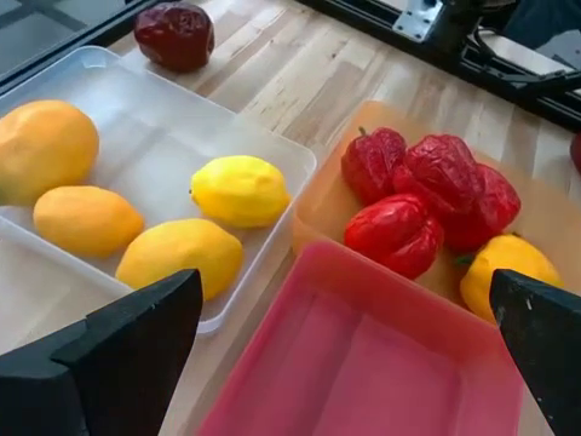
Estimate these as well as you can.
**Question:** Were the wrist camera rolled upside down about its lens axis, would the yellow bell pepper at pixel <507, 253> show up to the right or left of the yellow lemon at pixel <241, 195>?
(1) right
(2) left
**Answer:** 2

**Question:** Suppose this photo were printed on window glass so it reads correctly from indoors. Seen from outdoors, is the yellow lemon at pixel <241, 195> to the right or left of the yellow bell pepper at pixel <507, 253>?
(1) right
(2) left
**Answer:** 1

